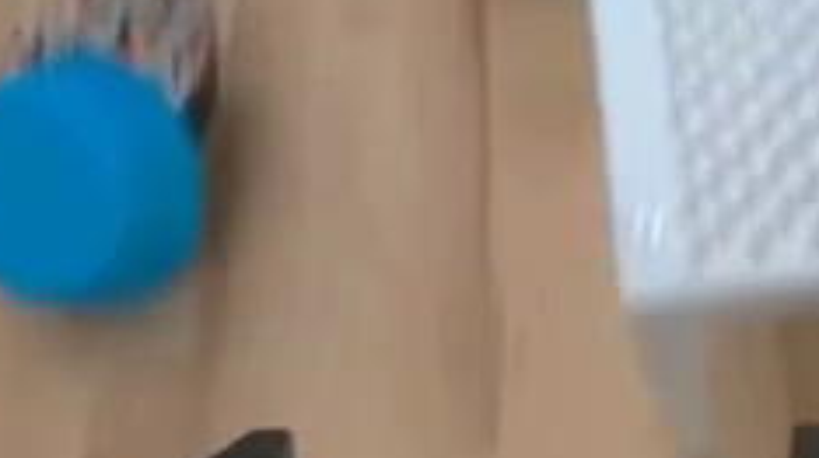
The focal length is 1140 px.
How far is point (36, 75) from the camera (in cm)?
48.3
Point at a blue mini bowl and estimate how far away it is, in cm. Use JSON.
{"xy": [75, 152], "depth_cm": 47.0}
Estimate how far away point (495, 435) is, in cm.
45.2
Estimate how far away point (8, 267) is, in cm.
49.2
